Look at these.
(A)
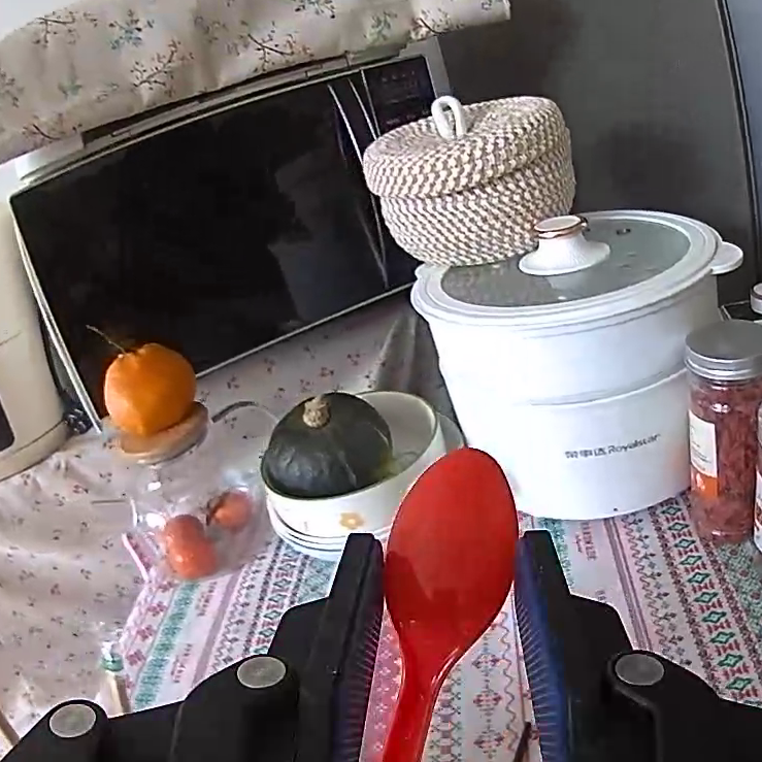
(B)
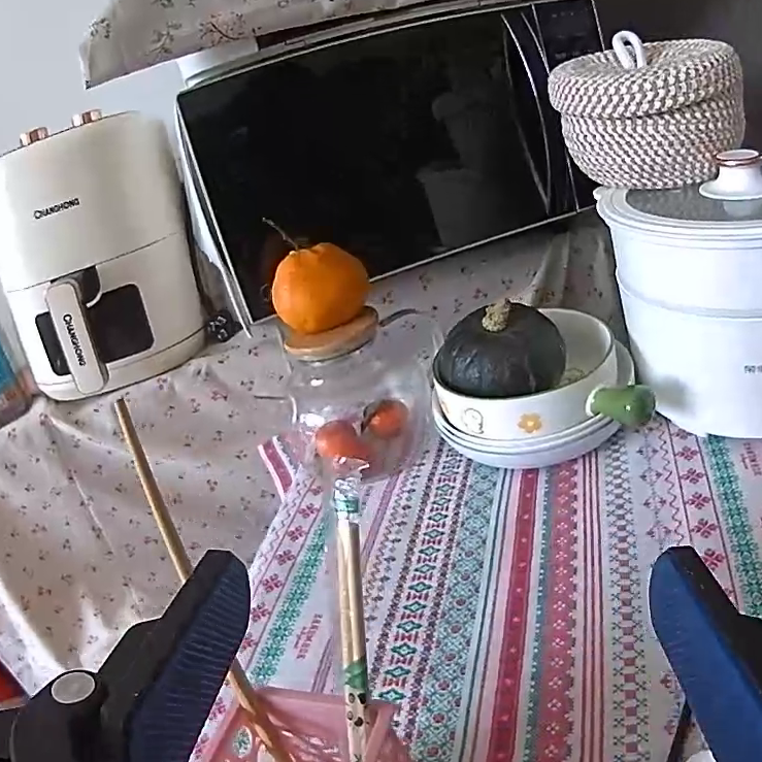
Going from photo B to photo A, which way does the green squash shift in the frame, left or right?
Left.
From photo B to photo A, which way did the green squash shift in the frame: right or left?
Left.
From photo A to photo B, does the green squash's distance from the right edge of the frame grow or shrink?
Shrink.
